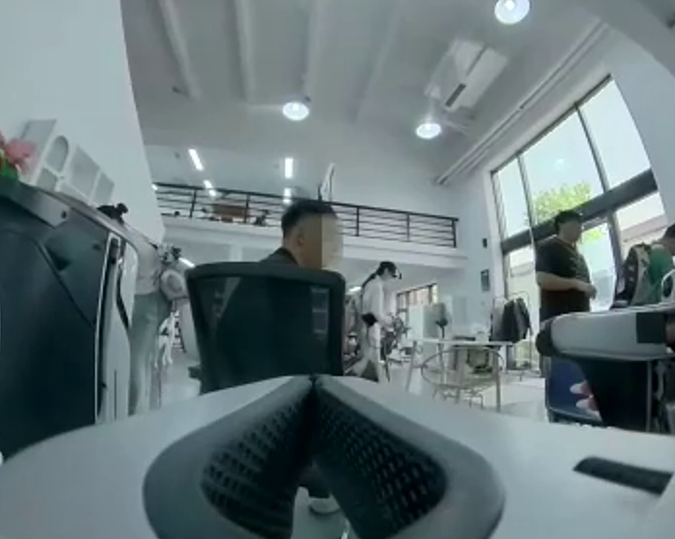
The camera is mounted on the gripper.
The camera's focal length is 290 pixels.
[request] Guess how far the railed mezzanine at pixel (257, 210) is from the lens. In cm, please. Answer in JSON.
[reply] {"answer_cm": 632.0}
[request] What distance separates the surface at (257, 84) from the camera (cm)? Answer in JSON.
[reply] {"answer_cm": 552.3}
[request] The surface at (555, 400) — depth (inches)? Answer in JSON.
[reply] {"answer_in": 56.6}
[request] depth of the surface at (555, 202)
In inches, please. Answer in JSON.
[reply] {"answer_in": 186.6}
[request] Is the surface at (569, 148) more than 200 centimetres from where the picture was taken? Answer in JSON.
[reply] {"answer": true}
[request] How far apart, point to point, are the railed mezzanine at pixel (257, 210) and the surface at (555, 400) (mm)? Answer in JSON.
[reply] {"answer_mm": 6111}
